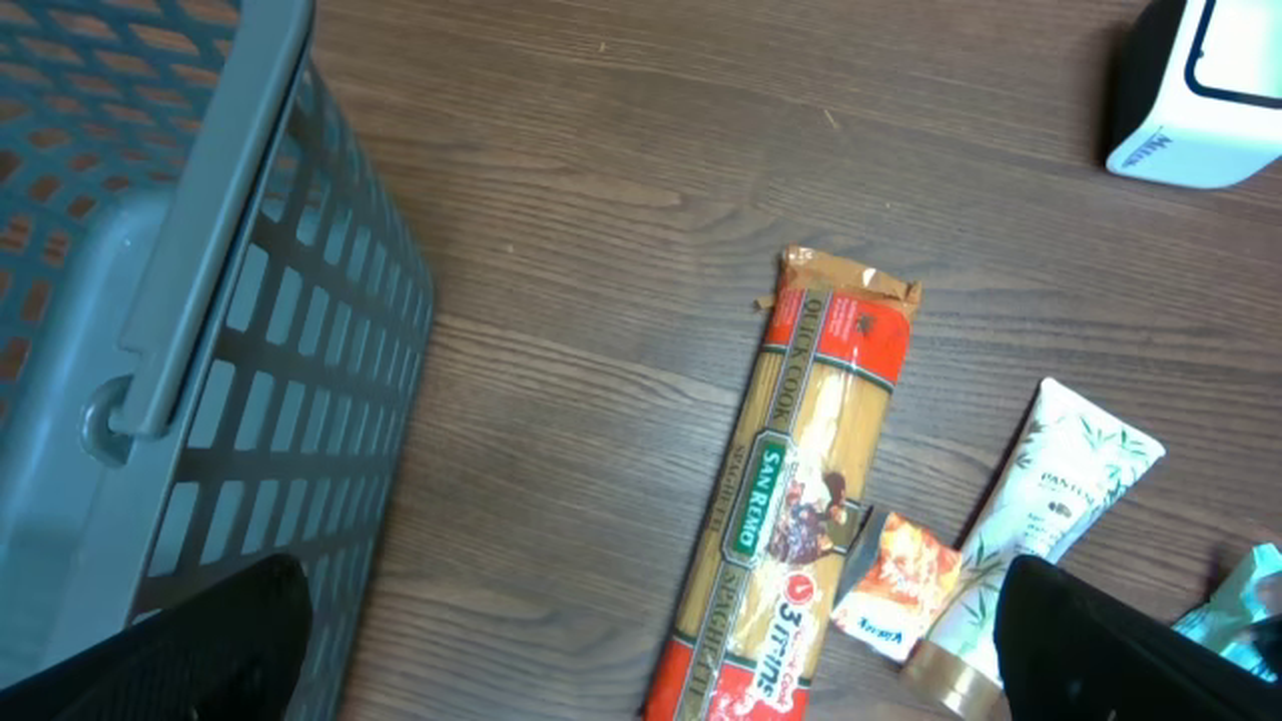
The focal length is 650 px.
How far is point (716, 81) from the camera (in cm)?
46.1
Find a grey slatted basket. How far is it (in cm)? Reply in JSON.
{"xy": [215, 281], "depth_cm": 16.0}
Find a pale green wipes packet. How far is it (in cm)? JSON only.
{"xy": [1216, 623], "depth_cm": 38.0}
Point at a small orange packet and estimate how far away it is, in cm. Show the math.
Pixel: (896, 583)
Edge pixels: (862, 640), (925, 530)
Size in the image = sqrt((925 - 862)^2 + (640 - 530)^2) = 127 px
Physical size: about 7.3 cm
Distance = focal length * physical size / size in the image = 650 * 7.3 / 127 = 37.4 cm
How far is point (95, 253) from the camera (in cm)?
40.2
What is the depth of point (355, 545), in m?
0.340
